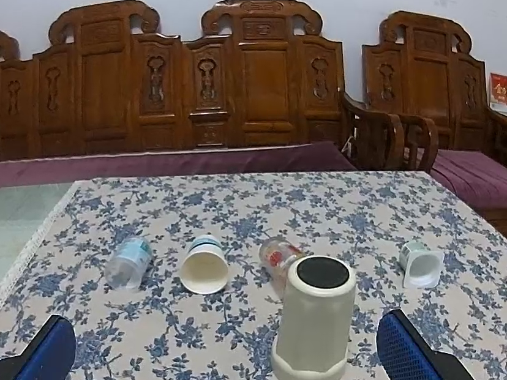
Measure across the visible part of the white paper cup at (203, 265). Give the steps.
Actual span ≈ 7.2 cm
Endpoints: (178, 270), (227, 261)
Apparent span = √((227 - 178)² + (270 - 261)²) = 50 px
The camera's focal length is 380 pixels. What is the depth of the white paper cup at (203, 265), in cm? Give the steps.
Depth = focal length × actual span / apparent span = 380 × 7.2 / 50 = 54.7 cm
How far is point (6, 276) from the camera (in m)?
0.573
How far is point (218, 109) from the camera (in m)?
1.573
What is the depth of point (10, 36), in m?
1.476
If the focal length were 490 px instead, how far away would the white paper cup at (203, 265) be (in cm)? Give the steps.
Depth = focal length × actual span / apparent span = 490 × 7.2 / 50 = 70.6 cm
